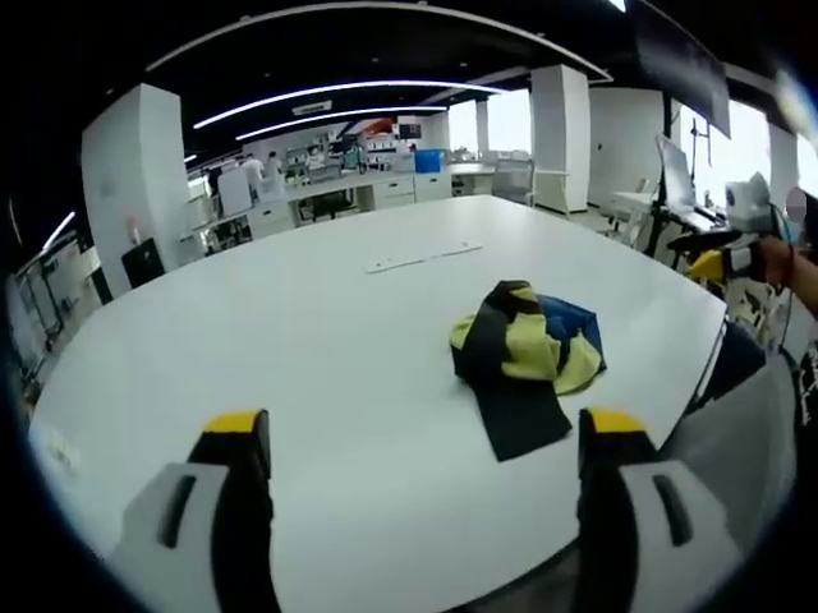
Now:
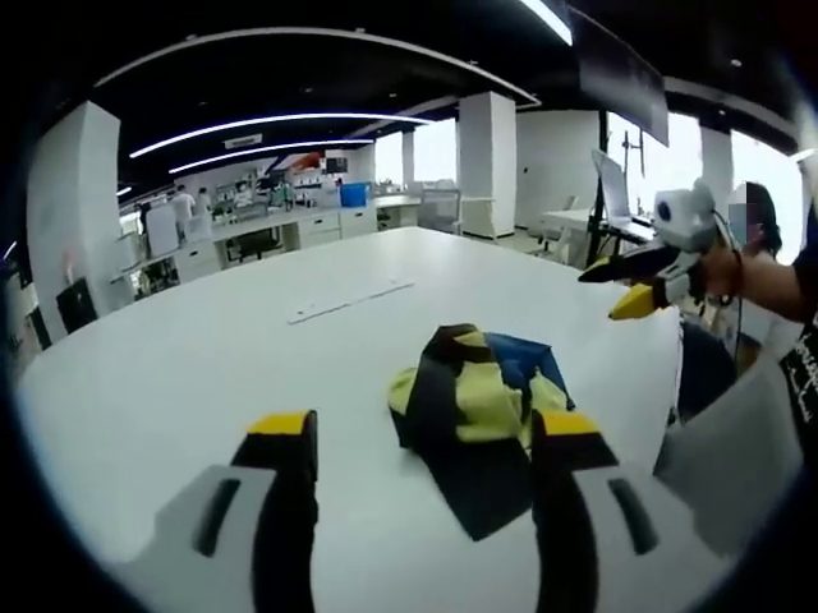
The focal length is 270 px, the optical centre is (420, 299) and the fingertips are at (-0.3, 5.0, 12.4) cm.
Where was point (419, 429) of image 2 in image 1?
[472, 362]
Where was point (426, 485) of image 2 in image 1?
[470, 409]
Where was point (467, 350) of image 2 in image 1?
[520, 303]
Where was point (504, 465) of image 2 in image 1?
[539, 401]
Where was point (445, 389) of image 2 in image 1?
[498, 332]
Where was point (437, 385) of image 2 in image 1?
[492, 328]
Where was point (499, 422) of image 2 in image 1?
[538, 364]
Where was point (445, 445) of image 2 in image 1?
[491, 378]
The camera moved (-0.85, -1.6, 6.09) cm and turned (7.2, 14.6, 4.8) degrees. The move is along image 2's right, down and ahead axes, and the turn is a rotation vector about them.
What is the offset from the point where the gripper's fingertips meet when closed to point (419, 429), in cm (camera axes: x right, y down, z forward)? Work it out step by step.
Same point in image 1: (472, 362)
Lens distortion: too large to triangulate
Depth ≈ 22.6 cm
Right of the camera ≈ -0.1 cm
Down from the camera ≈ 11.9 cm
From the fingertips = (right, down, depth) - fingertips = (-0.1, 11.9, 22.6) - (-0.3, 5.0, 12.4) = (0.2, 6.9, 10.2) cm
Is that point where the fingertips would close? no
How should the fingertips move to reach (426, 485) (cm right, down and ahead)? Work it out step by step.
Same point in image 1: (470, 409)
Lens distortion: too large to triangulate
Depth ≈ 20.3 cm
Right of the camera ≈ 0.5 cm
Down from the camera ≈ 17.0 cm
From the fingertips = (right, down, depth) - fingertips = (0.5, 17.0, 20.3) - (-0.3, 5.0, 12.4) = (0.8, 12.0, 7.9) cm
Is that point where the fingertips would close? no
